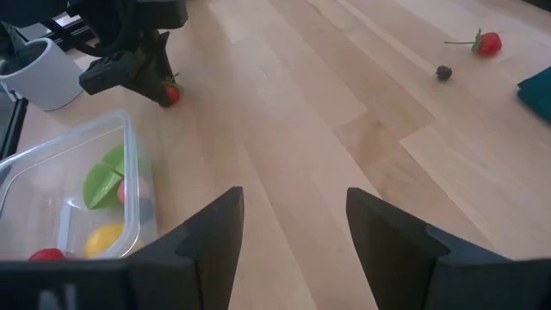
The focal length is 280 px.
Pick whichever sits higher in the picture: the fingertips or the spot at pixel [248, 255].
the fingertips
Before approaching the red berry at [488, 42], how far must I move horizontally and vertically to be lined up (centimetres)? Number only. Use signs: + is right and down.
(22.2, -6.4)
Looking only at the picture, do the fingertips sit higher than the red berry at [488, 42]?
no
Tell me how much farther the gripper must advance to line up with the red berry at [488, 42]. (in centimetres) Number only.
22.9
